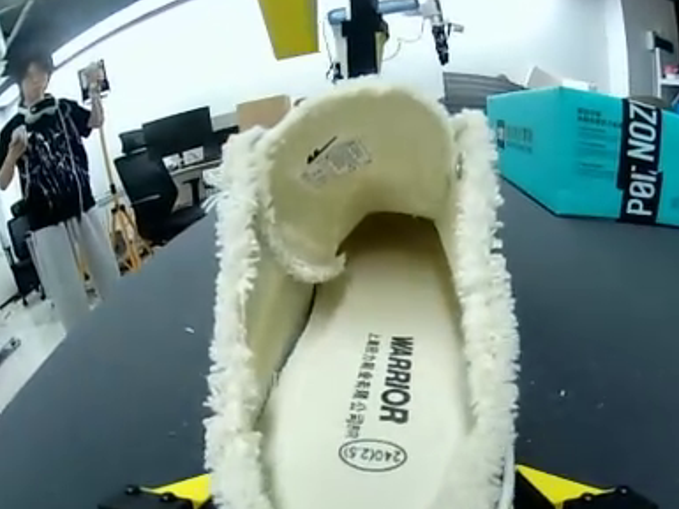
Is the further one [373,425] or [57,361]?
[57,361]

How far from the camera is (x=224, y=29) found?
2845mm

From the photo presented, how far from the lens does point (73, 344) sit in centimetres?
22.5

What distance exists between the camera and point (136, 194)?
226.3cm

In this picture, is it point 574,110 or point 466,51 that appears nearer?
point 574,110

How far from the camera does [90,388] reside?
172mm

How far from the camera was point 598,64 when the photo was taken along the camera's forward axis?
2.512m

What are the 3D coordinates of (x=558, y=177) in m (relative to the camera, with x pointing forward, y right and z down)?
(0.344, 0.229, -0.094)

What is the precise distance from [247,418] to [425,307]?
0.225 ft

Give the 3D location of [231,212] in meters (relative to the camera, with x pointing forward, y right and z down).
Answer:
(0.100, -0.030, -0.013)

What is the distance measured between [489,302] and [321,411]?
50 mm

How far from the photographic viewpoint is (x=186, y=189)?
2.534m

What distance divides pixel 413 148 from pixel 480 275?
0.053 metres

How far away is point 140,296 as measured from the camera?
0.934 feet

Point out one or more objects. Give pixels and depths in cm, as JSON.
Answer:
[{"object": "tongue", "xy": [327, 168], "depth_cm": 12.3}, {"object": "insole", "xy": [378, 409], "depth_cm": 8.7}]

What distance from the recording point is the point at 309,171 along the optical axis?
12.0 centimetres

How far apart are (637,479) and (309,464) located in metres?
0.113

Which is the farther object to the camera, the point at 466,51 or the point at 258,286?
the point at 466,51
